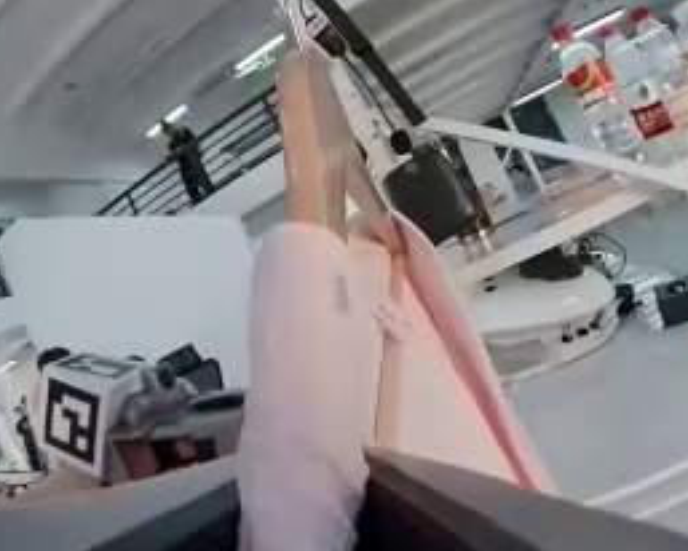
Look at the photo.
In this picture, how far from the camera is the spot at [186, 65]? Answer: 5.23 m
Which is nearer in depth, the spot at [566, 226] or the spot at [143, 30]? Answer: The spot at [566, 226]
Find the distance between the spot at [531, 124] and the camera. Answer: 4.78 m
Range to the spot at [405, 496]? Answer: 0.08 m
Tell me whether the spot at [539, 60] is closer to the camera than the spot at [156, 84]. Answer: Yes
